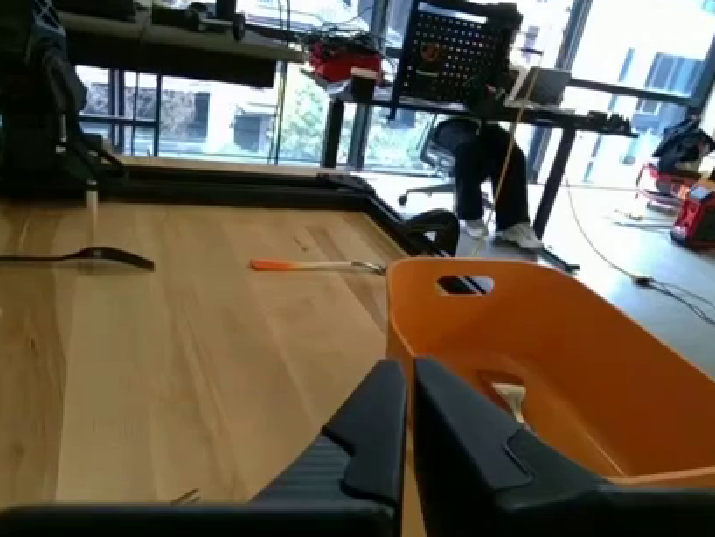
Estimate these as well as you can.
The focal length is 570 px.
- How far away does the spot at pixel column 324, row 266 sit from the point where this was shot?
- Around 541 millimetres.
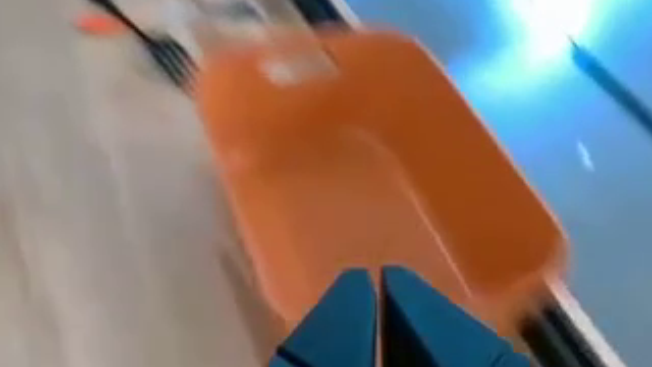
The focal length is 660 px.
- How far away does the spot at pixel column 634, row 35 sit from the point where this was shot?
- Around 2266 millimetres.
